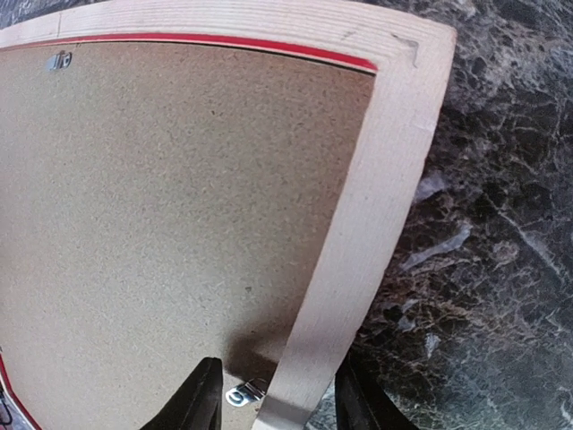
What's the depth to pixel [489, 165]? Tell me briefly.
Maybe 7.1 cm.
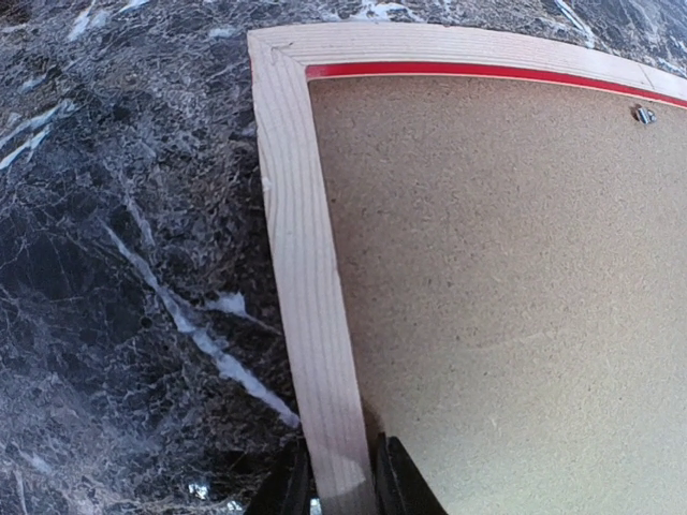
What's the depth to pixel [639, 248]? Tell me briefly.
Maybe 11.7 cm.
